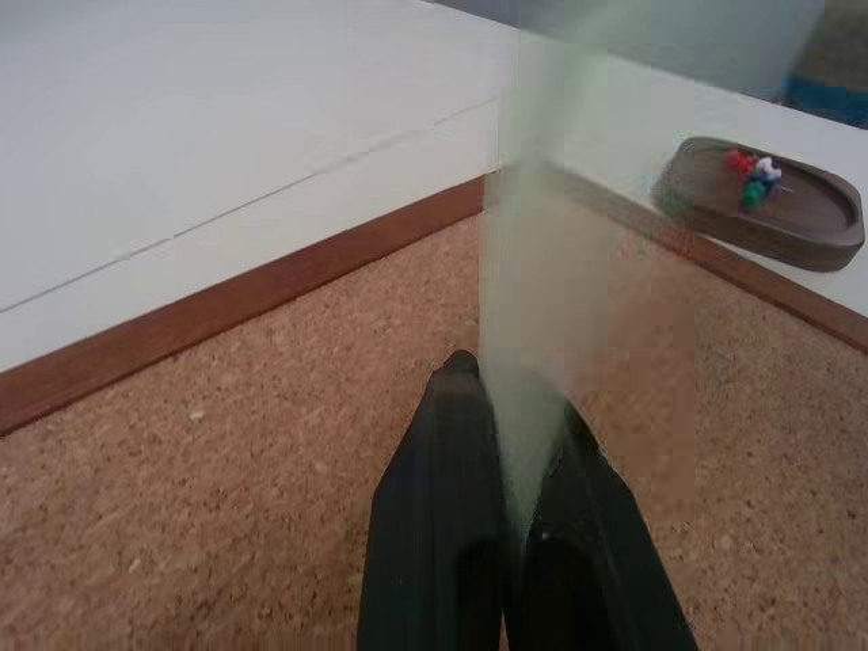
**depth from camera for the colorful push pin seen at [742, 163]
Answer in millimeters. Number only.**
278

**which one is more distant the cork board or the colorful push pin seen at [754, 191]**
colorful push pin

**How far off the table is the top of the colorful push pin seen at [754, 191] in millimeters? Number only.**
16

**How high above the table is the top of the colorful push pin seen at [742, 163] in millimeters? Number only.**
16

